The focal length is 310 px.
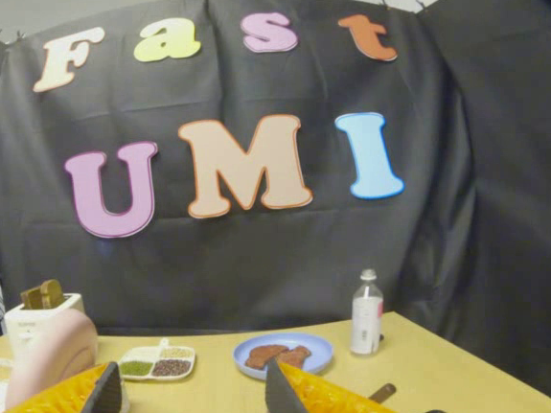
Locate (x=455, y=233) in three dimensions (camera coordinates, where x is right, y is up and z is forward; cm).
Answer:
(58.5, -7.2, 88.3)

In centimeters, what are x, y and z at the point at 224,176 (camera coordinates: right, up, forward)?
(-14.3, 9.9, 89.3)

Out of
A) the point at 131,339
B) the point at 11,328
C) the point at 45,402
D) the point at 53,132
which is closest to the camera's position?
the point at 45,402

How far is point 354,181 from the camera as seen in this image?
0.921 metres

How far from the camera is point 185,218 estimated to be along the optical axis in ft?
2.850

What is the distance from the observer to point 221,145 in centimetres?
90.3

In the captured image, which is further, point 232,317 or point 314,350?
point 232,317

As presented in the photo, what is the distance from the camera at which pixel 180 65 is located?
0.926 m

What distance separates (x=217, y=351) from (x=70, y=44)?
135.7 cm

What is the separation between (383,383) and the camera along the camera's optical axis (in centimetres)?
44.2

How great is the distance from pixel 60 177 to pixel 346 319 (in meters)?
1.025

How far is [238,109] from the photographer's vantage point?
3.028ft

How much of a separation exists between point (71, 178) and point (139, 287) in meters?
0.463

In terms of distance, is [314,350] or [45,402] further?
[314,350]

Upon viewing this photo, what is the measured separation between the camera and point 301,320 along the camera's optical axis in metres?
0.856

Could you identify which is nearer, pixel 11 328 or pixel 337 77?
pixel 11 328

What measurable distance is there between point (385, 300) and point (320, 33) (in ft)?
3.421

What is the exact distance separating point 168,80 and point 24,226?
72.8cm

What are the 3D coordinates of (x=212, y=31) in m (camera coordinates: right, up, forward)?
(-0.175, 0.735, 0.953)

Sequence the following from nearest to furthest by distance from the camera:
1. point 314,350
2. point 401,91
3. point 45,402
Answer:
point 45,402 < point 314,350 < point 401,91

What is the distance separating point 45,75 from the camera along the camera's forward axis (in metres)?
0.874

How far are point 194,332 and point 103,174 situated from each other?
620 mm

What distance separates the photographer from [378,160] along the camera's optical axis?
0.924 m
